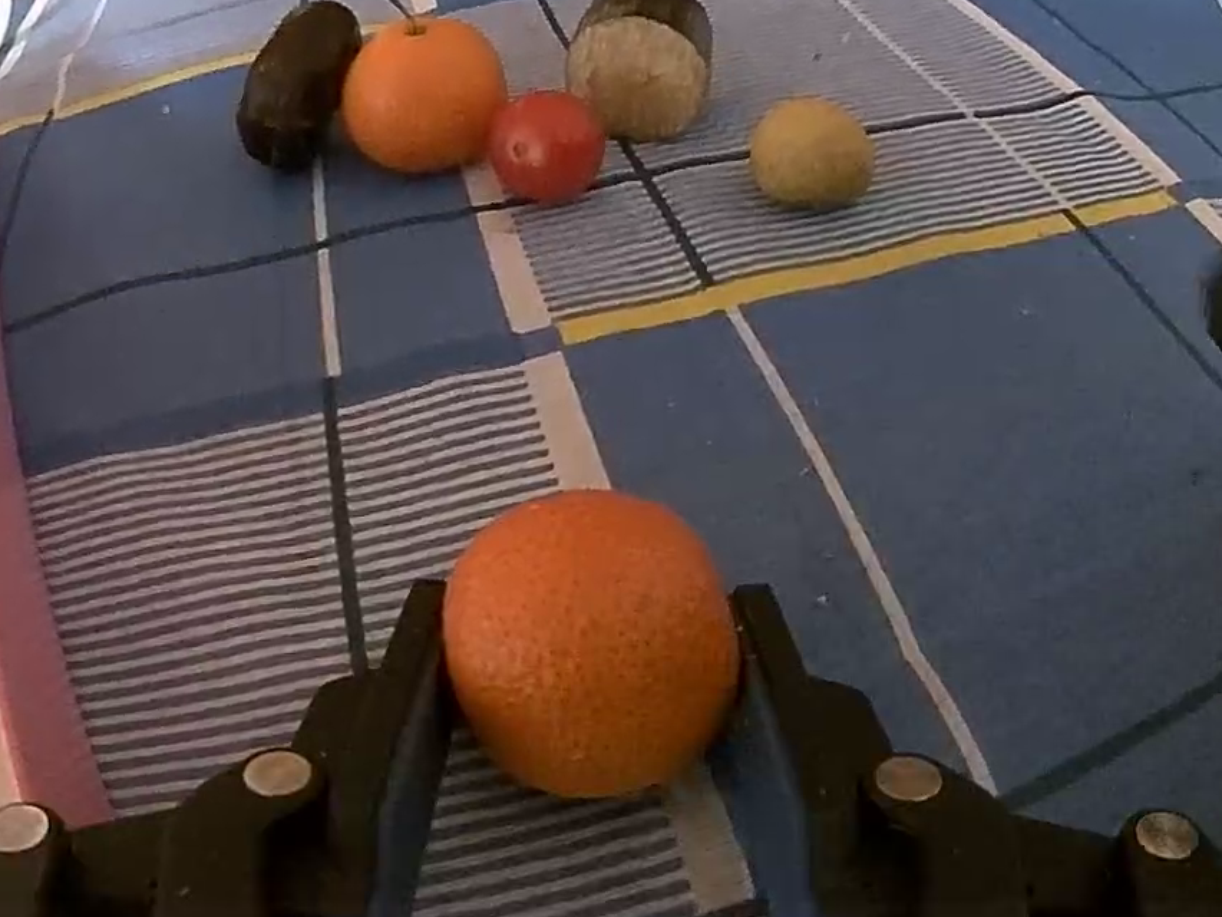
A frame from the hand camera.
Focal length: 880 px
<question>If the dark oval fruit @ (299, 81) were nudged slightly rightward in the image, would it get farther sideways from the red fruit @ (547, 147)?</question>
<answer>No</answer>
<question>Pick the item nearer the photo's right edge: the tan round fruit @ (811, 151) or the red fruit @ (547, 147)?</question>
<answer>The tan round fruit</answer>
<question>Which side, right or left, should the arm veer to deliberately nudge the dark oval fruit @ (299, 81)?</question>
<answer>Left</answer>
